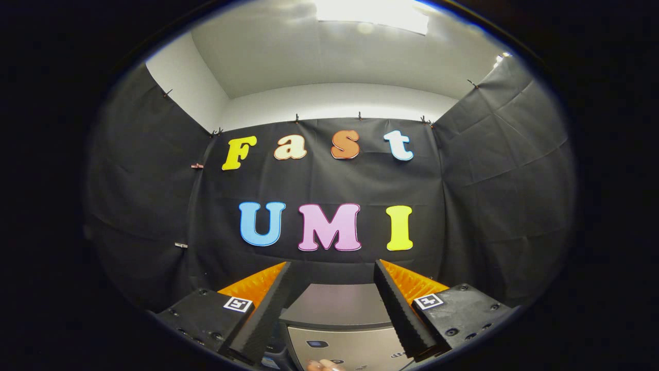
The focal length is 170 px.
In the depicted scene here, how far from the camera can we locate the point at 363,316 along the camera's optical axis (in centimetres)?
27.3

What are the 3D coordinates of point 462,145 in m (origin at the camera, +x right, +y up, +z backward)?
(0.831, 0.352, -0.818)

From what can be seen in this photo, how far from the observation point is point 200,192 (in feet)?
3.297

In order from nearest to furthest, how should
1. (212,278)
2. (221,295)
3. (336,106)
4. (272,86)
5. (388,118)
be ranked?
(221,295)
(212,278)
(388,118)
(336,106)
(272,86)

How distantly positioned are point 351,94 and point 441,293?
92.59 inches

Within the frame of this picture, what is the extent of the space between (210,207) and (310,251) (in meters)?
0.791

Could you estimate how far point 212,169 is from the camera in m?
1.077

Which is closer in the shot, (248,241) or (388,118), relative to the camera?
(248,241)

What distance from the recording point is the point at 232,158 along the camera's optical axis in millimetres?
1109

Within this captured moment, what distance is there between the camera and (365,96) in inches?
71.98

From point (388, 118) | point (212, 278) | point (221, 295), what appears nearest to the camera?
point (221, 295)

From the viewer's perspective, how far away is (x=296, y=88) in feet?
6.373

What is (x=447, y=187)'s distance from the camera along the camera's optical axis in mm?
930

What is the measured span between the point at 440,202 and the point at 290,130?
47.94 inches

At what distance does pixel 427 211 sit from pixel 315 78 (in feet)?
7.755

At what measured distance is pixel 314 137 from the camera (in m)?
1.144

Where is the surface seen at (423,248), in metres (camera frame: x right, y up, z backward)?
(0.524, -0.377, -0.837)

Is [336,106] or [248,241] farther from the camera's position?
[336,106]

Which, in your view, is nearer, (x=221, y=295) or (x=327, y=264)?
(x=221, y=295)

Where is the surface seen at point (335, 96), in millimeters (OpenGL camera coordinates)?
(20, 1399, -1829)

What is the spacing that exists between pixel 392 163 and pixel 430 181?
0.293 metres

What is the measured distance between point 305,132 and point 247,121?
3.787 feet

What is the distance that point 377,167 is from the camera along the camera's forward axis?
1032 mm
